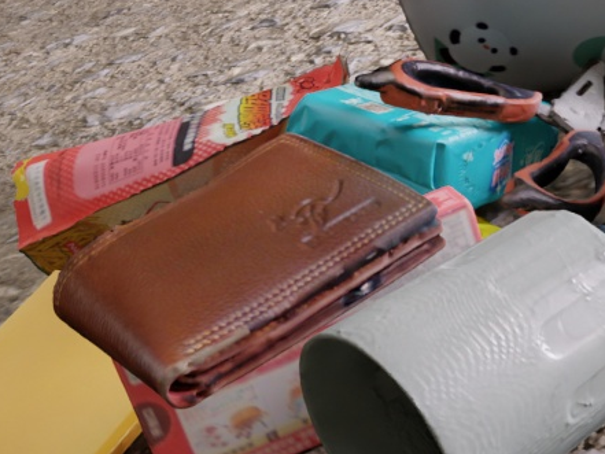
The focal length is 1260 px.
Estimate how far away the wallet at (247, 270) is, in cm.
46.3
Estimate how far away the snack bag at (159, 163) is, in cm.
73.8
